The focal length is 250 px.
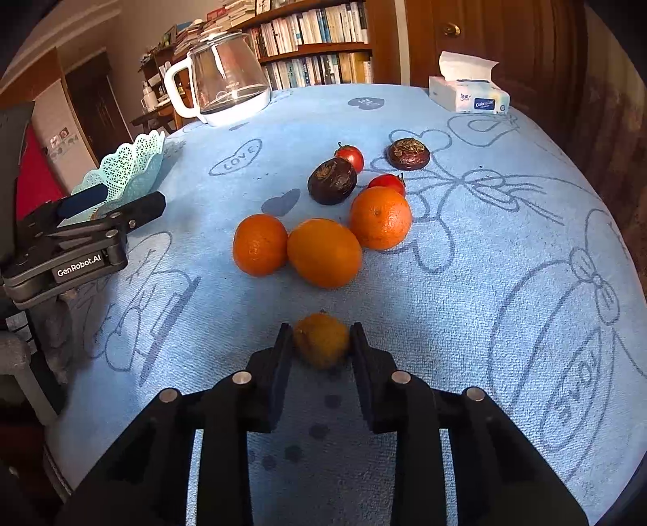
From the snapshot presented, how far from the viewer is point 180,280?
0.553 ft

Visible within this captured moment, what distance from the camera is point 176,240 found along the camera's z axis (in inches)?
7.86

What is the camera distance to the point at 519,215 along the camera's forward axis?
16.0 centimetres

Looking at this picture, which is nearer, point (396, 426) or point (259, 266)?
point (396, 426)

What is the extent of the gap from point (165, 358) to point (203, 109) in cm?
45.9

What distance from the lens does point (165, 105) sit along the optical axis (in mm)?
1376

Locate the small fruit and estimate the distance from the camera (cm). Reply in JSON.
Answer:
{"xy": [322, 340], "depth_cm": 10.8}

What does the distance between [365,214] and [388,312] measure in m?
0.058

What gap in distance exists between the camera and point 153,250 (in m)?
0.197

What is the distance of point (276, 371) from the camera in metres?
0.084

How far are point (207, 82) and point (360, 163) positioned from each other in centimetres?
37.4

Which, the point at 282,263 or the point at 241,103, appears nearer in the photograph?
the point at 282,263

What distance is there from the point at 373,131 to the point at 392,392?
0.938ft

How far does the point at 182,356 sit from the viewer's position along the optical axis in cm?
12.8

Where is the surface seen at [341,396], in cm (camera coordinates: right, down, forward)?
(1.0, 6.2, 10.7)

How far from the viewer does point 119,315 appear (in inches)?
6.00

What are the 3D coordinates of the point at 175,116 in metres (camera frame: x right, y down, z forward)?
(-1.173, -1.206, 1.483)

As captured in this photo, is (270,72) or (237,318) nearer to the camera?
(237,318)
